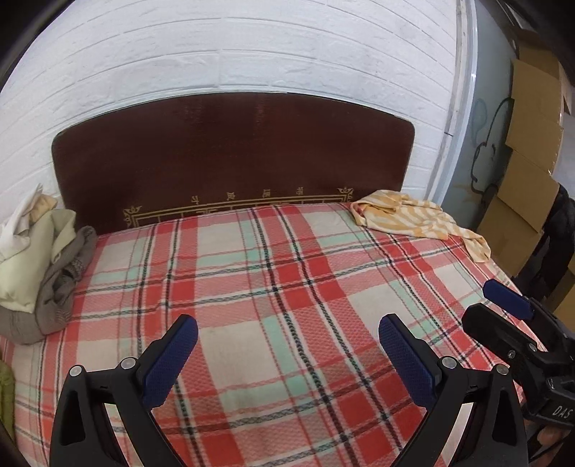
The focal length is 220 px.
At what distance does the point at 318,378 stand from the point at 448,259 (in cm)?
37.9

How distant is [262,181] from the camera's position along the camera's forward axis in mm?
419

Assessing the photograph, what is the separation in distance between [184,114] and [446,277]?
569mm

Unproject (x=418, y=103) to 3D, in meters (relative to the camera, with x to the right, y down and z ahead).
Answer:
(0.341, -0.388, 0.409)

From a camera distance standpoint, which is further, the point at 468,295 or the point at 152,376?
the point at 468,295

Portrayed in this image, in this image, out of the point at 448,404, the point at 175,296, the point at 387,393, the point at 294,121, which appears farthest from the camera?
the point at 294,121

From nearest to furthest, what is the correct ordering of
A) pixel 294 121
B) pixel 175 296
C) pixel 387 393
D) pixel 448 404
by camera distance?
pixel 448 404, pixel 387 393, pixel 175 296, pixel 294 121

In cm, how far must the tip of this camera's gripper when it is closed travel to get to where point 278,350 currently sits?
13.3

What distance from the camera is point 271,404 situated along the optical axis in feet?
0.614

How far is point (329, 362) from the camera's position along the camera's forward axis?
0.229 metres

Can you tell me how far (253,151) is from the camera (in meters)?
0.380

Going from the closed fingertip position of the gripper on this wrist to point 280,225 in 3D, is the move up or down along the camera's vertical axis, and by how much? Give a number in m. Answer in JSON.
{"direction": "up", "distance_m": 0.082}

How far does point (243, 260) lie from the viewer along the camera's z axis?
33.5 cm

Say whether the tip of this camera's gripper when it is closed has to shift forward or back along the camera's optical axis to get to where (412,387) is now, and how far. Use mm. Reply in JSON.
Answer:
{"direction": "back", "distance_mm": 64}

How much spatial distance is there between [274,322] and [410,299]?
21.1cm

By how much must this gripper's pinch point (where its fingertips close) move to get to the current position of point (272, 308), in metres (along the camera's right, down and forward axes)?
(-0.020, 0.039, 0.149)

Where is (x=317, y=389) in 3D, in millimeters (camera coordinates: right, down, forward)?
(32, 148, 203)

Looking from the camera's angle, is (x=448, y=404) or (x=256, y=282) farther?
(x=256, y=282)

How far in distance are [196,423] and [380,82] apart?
0.660 meters

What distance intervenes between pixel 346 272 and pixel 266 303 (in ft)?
0.435

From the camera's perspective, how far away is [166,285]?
0.285m

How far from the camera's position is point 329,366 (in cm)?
22.5

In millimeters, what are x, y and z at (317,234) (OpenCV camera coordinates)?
(52, -29, 389)

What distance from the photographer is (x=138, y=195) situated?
354mm

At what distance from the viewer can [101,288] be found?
26.1 cm

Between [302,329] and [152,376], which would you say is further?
[302,329]

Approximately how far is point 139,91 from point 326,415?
0.547 metres
